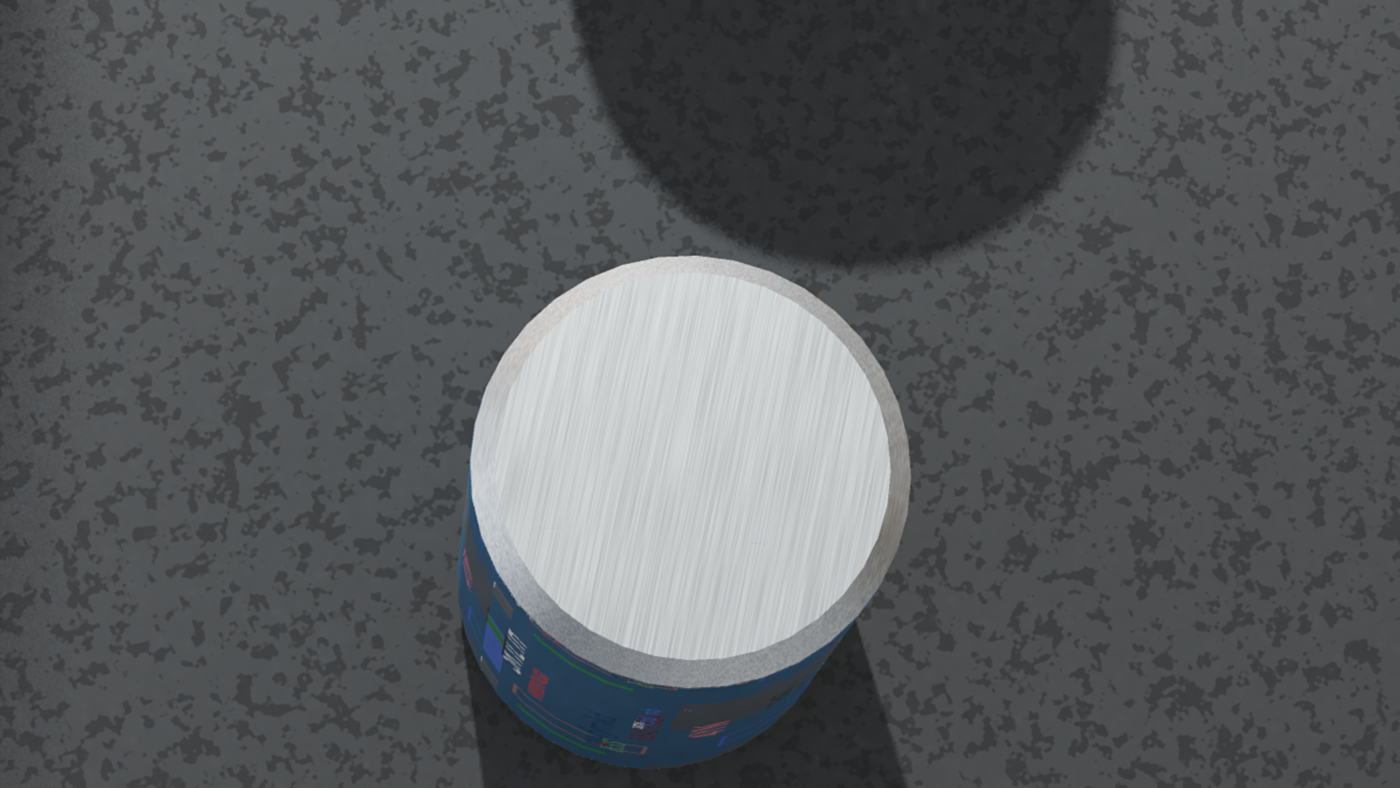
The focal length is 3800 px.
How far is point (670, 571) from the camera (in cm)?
62.8
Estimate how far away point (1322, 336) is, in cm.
76.2
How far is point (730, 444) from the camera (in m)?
0.63
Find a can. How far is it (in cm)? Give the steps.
Position in the image: (676, 508)
Edge pixels: (467, 487), (899, 541)
Apparent span = sqrt((899 - 467)^2 + (541 - 487)^2) = 435 px
Real span ≈ 7.3 cm
Depth = focal length * real span / apparent span = 3800 * 7.3 / 435 = 63.8 cm
